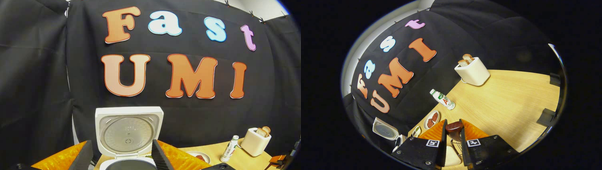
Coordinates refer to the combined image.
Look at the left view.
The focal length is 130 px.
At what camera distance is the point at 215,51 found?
2.659ft

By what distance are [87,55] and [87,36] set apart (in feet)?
0.563

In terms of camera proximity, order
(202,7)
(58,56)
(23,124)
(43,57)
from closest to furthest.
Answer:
(23,124)
(43,57)
(58,56)
(202,7)

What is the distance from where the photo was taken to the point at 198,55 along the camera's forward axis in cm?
81.3

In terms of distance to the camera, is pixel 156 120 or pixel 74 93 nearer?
pixel 156 120

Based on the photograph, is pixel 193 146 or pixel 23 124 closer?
pixel 23 124

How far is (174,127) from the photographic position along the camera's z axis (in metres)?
0.848

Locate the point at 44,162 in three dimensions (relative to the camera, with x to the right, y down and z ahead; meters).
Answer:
(-0.089, 0.080, 0.063)

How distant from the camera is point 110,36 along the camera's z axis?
797 millimetres

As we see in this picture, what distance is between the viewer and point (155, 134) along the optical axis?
1.481ft

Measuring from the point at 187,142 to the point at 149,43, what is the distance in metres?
0.847

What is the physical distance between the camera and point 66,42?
2.520 ft

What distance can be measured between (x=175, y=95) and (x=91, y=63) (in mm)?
634

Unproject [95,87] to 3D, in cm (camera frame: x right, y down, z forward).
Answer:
(-39.3, 1.9, 85.3)

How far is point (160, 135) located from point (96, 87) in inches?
24.18

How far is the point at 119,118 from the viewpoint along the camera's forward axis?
1.277 feet

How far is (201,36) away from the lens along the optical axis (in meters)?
0.806
